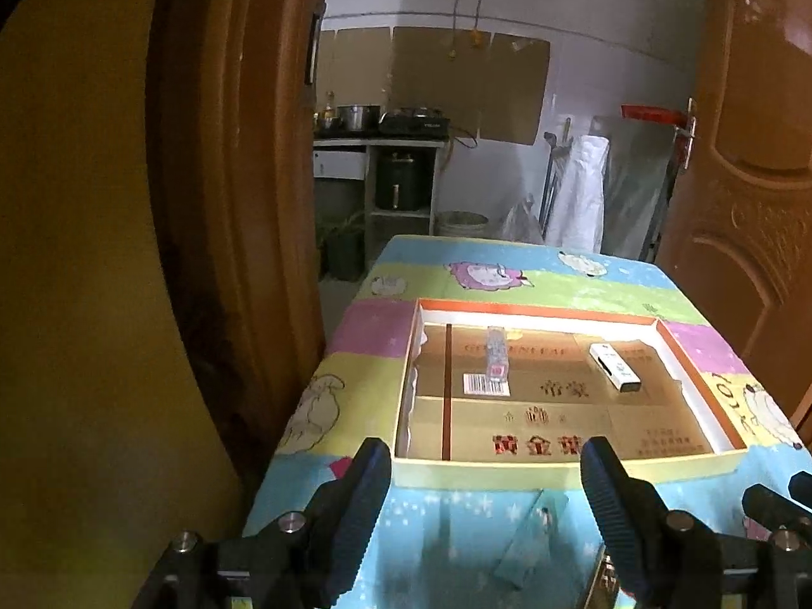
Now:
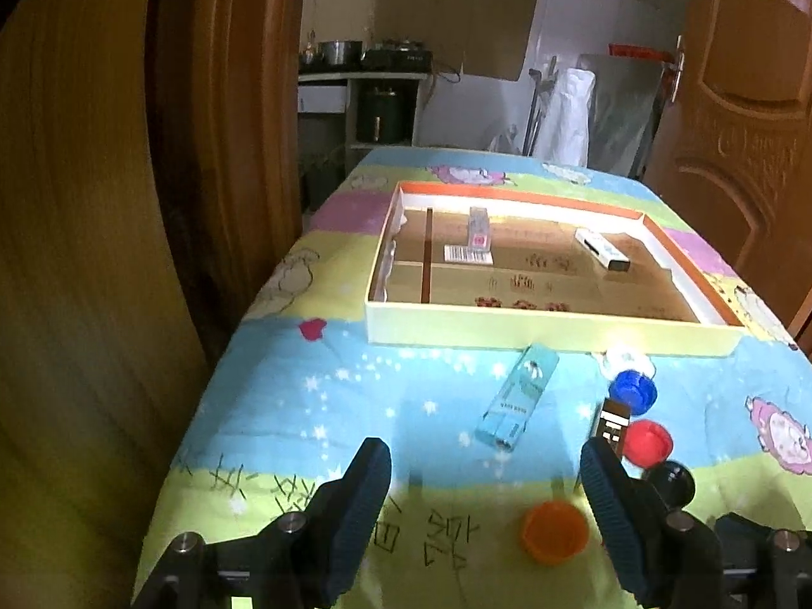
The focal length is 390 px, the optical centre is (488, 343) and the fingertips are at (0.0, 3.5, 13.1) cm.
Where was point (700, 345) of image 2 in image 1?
[704, 469]
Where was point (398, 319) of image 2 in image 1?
[422, 471]
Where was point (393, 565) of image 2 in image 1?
out of view
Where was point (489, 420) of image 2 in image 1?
[503, 567]
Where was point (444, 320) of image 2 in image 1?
[465, 472]
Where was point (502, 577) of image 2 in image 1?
out of view
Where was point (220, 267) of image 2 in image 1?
[248, 400]
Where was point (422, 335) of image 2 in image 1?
[445, 482]
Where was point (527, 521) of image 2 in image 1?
out of view
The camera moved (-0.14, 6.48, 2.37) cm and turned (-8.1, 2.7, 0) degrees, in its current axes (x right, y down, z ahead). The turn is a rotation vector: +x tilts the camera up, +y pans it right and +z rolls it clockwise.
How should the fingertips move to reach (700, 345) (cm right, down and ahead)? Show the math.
Match in image 1: (704, 469)
Lens distortion: too large to triangulate
Depth by eye ≈ 27.9 cm
Right of the camera ≈ 17.0 cm
Down from the camera ≈ 0.2 cm
From the fingertips = (right, down, depth) − fingertips = (17.0, 0.2, 27.9) − (0.0, 3.5, 13.1) = (17.0, -3.3, 14.8) cm
Between the fingers? no
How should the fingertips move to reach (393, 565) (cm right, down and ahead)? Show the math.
Match in image 1: out of view, so can't triangulate
Depth by eye ≈ 14.4 cm
Right of the camera ≈ -4.1 cm
Down from the camera ≈ 9.5 cm
From the fingertips = (right, down, depth) − fingertips = (-4.1, 9.5, 14.4) − (0.0, 3.5, 13.1) = (-4.1, 6.0, 1.3) cm
Between the fingers? no
